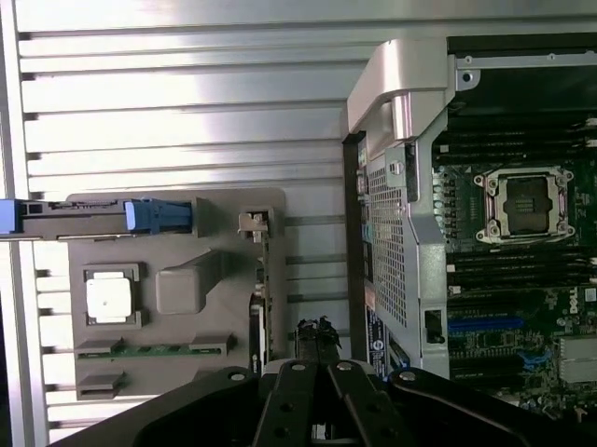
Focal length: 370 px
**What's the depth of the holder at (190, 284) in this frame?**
23.2 centimetres

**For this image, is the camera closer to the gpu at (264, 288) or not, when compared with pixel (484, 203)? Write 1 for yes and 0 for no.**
1

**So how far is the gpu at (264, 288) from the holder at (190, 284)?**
7.6 centimetres

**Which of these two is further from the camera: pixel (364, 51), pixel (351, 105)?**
pixel (364, 51)

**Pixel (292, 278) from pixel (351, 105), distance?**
18.0 centimetres

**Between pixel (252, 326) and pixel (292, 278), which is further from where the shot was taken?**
pixel (292, 278)

